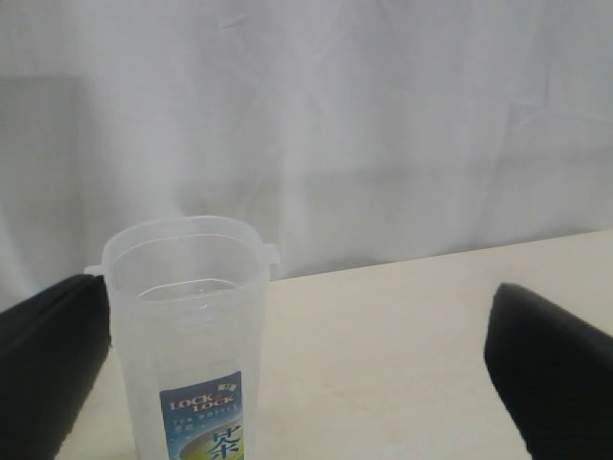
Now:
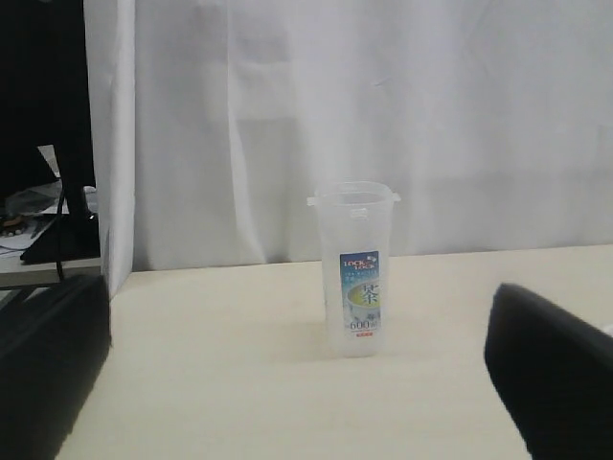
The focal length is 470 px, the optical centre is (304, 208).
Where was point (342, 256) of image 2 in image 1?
[166, 394]
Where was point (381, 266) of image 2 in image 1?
[246, 393]
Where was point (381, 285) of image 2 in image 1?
[246, 420]
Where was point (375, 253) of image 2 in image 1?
[235, 376]
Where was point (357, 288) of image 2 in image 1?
[200, 441]
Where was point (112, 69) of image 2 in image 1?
out of view
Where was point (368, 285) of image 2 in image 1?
[221, 430]
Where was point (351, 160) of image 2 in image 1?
[188, 149]
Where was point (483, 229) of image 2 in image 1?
[372, 237]
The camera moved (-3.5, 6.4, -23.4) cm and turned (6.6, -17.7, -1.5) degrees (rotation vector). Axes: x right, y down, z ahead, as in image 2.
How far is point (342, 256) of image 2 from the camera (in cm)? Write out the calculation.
Match in image 1: (166, 394)
Lens distortion: small
Corrected for the turn = (166, 394) rotated by (-6.6, 17.7, 1.5) degrees = (306, 448)
Parallax in y = 448 - 256 = 192 px
Pixels from centre = 448 - 208 = 240 px
Depth = (focal length * move down - pixels from centre * move ahead) / parallax = (470 * 6.4 - 240 * (-23.4)) / 192 = (3008 - (-5616)) / 192 = 8624 / 192 = 44.9 cm
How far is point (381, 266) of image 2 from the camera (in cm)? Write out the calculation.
Match in image 1: (246, 393)
Lens distortion: small
Corrected for the turn = (246, 393) rotated by (-6.6, 17.7, 1.5) degrees = (388, 461)
Parallax in y = 461 - 266 = 195 px
Pixels from centre = 461 - 208 = 253 px
Depth = (focal length * move down - pixels from centre * move ahead) / parallax = (470 * 6.4 - 253 * (-23.4)) / 195 = (3008 - (-5920.2)) / 195 = 8928.2 / 195 = 45.8 cm
